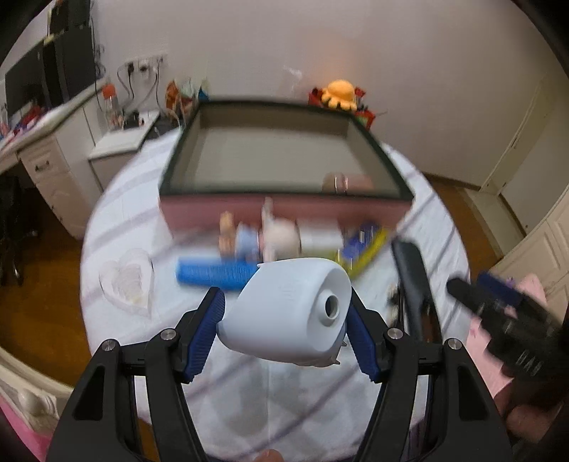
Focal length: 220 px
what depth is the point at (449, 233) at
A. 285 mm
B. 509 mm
A
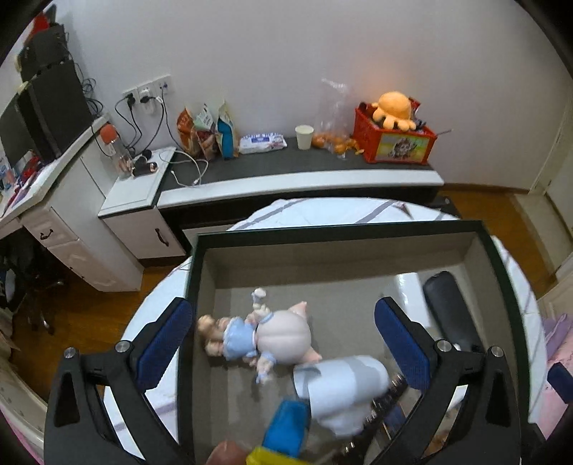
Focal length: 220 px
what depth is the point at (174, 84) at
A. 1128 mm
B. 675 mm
B
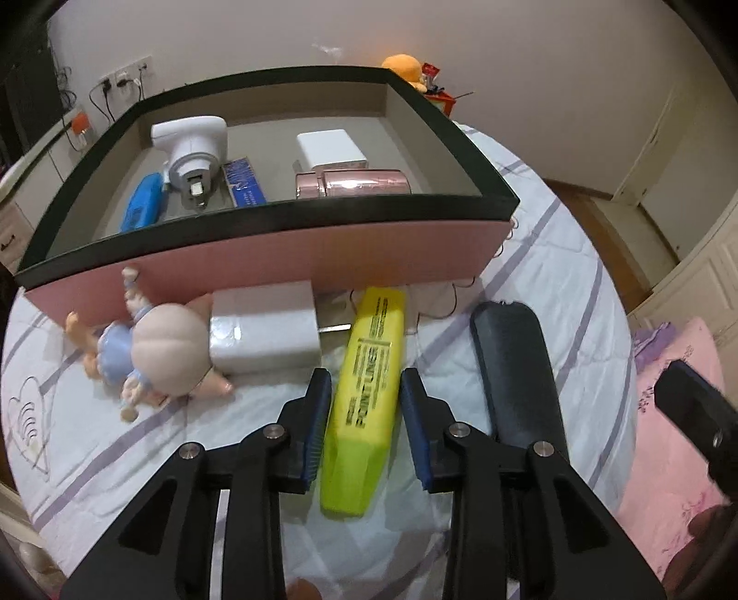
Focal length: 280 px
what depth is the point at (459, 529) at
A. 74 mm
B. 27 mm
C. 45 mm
C
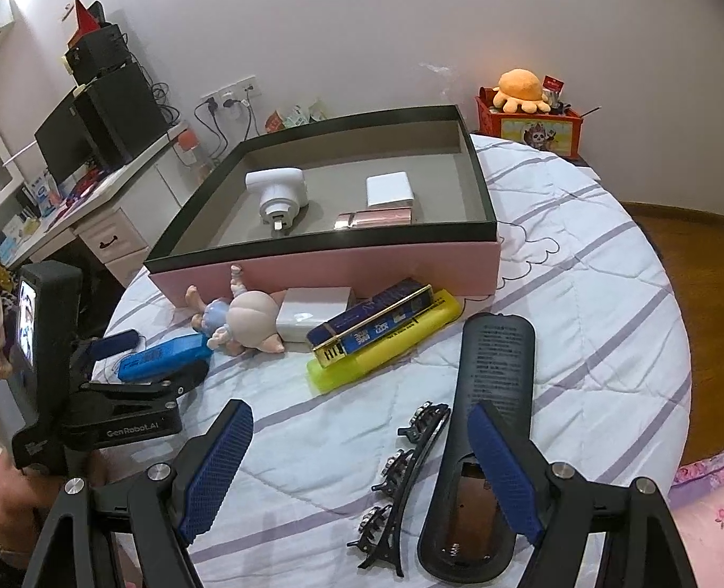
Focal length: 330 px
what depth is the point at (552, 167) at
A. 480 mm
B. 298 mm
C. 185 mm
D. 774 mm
B
